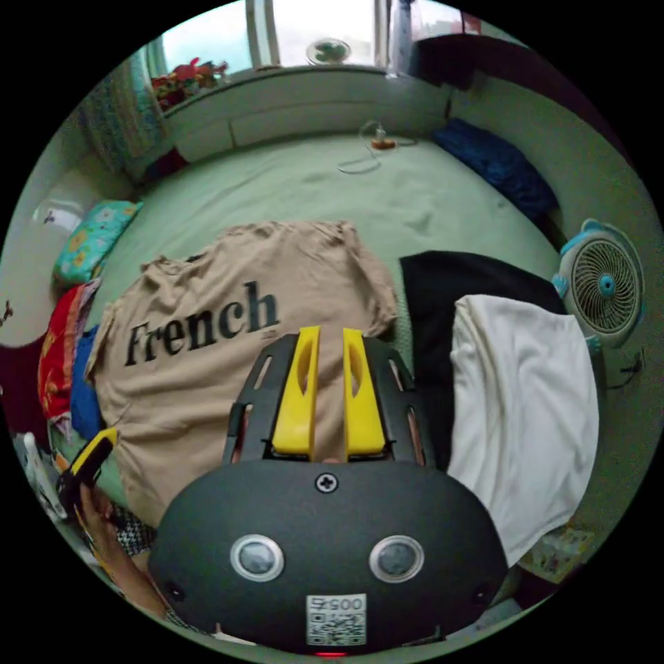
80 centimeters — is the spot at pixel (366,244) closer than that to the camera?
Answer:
yes
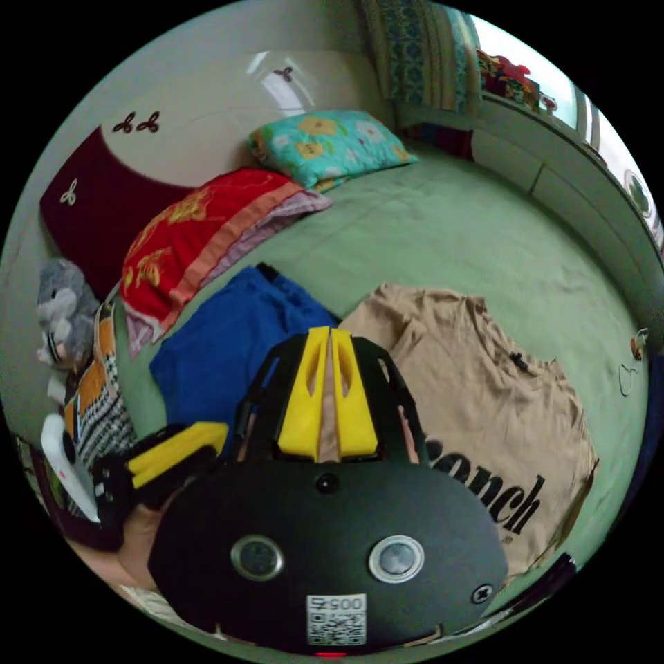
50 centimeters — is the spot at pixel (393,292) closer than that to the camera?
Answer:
yes
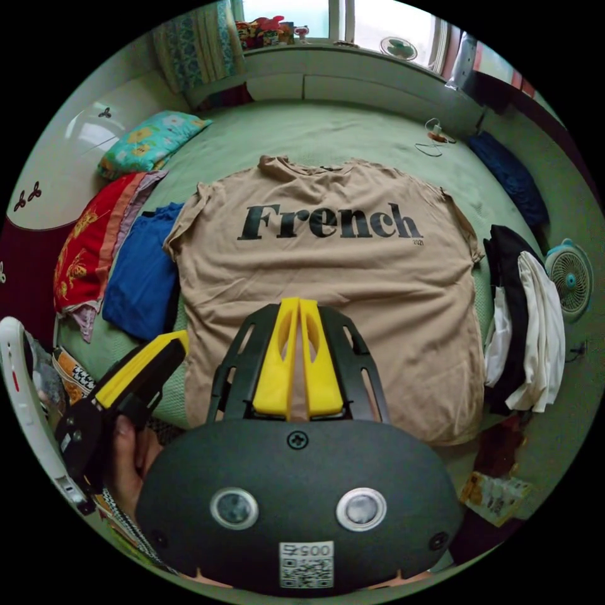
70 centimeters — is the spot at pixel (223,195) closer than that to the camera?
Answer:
yes
